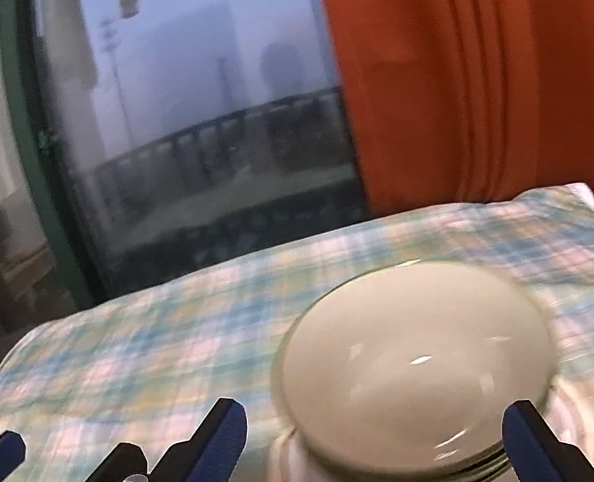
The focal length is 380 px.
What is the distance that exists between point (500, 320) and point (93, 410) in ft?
1.465

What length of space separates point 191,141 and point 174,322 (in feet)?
1.388

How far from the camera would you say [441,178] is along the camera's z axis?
0.613 meters

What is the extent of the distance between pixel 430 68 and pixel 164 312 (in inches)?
22.03

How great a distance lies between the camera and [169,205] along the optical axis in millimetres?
843

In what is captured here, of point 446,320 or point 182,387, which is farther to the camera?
point 182,387

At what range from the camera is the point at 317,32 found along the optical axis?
70.6 centimetres

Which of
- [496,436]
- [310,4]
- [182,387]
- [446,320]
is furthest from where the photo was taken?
[310,4]

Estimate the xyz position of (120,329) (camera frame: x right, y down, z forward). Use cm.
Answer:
(-29.4, 13.0, 57.2)

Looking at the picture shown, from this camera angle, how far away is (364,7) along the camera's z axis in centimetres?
53.1

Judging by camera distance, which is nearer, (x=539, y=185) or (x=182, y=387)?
(x=182, y=387)

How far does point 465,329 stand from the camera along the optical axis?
6.92 inches

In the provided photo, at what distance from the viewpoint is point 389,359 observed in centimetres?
18.4

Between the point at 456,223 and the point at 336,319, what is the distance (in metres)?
0.444

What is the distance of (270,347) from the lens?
0.413 metres

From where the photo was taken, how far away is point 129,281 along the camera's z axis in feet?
2.986

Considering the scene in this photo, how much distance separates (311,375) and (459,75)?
1.637ft

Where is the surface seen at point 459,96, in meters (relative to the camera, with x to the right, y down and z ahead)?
(0.227, -0.224, 0.508)

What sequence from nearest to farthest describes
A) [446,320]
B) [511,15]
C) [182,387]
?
[446,320] → [182,387] → [511,15]

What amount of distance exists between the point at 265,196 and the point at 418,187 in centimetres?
34.0

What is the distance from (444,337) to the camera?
0.592 feet

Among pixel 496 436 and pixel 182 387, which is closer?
pixel 496 436

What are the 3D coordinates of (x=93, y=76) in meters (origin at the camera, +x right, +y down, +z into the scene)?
(-0.478, -0.388, 0.736)
